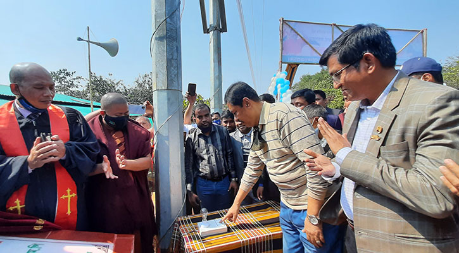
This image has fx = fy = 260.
Give an estimate of the distance between the striped shirt at (x=285, y=155) and the eyeglasses at (x=339, y=73). No need to be exact. Answer in a sentence.
Measured point to point, the striped shirt at (x=285, y=155) and the eyeglasses at (x=339, y=73) are 515 millimetres apart.
quick check: the striped shirt at (x=285, y=155) or the eyeglasses at (x=339, y=73) closer to cam? Answer in a sentence.
From the camera's viewpoint, the closer of the striped shirt at (x=285, y=155) and the eyeglasses at (x=339, y=73) is the eyeglasses.
Camera-to-white dress shirt at (x=359, y=146) range? No need to be exact. Answer in a sentence.
From the viewpoint of this photo, the white dress shirt at (x=359, y=146) is 1055 millimetres away.
What is the real-world size of the eyeglasses at (x=339, y=73) at its longest? No need to be exact. Answer in a sentence.
Measured end to end, the eyeglasses at (x=339, y=73) are approximately 137 millimetres.
